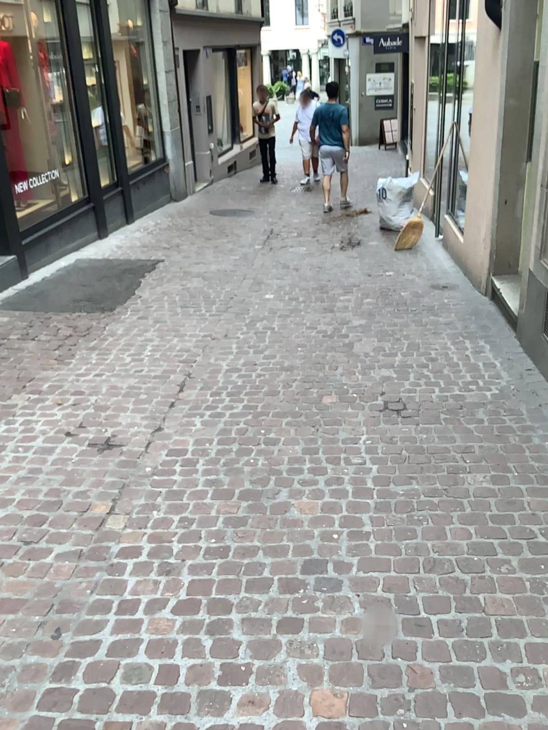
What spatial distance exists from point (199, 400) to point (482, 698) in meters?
2.53

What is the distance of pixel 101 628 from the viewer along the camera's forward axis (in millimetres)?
2418

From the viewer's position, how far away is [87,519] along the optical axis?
3.06 metres

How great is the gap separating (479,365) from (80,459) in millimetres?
2423

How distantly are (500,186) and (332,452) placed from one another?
7.93ft

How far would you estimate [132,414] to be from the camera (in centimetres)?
408

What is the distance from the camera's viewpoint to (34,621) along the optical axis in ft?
8.10

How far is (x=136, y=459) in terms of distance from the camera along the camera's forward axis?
3564 millimetres

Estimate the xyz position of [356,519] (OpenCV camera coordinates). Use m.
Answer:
(0.33, 0.61, 2.96)

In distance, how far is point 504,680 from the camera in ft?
6.81

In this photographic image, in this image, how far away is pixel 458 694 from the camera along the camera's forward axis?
2042 millimetres

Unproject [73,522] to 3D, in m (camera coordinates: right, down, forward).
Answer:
(-0.81, 0.64, 3.04)

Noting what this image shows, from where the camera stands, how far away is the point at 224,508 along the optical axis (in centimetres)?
310

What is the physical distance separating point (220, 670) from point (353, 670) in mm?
391

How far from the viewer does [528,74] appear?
440 cm

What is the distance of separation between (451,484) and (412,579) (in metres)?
0.72

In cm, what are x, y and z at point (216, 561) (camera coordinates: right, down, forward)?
(-21, 72, 274)
